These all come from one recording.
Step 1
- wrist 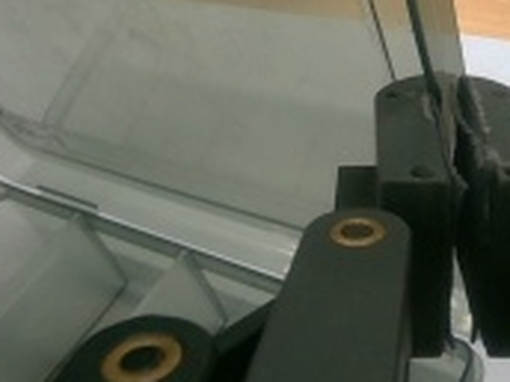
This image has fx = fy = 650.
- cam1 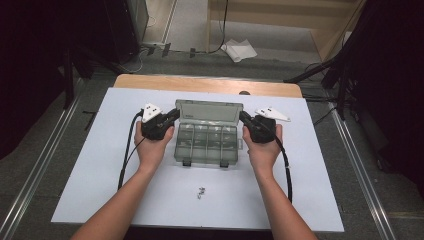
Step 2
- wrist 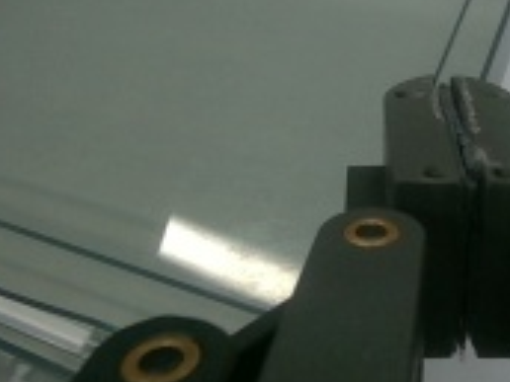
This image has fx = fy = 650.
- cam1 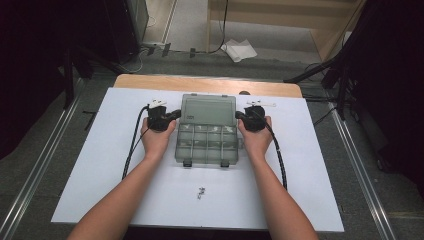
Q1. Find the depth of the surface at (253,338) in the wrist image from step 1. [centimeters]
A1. Roughly 7.0 centimeters from the viewpoint.

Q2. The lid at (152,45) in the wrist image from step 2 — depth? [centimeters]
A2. Somewhere near 20.2 centimeters.

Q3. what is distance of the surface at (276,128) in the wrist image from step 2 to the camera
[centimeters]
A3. 16.8 centimeters, roughly.

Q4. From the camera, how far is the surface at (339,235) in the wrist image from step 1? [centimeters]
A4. 7.6 centimeters, roughly.

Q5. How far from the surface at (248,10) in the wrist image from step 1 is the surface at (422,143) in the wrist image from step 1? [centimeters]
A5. Estimated: 5.1 centimeters.

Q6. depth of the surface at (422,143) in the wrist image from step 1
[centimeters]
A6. The depth is 8.9 centimeters.

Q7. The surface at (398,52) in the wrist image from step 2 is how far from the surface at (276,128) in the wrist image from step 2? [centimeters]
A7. About 3.8 centimeters apart.

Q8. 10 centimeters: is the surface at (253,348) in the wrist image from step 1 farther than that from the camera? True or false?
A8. false

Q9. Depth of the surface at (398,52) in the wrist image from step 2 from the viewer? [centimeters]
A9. Somewhere near 16.6 centimeters.

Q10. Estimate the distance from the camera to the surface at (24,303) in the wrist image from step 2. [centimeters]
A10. Roughly 16.8 centimeters from the viewpoint.

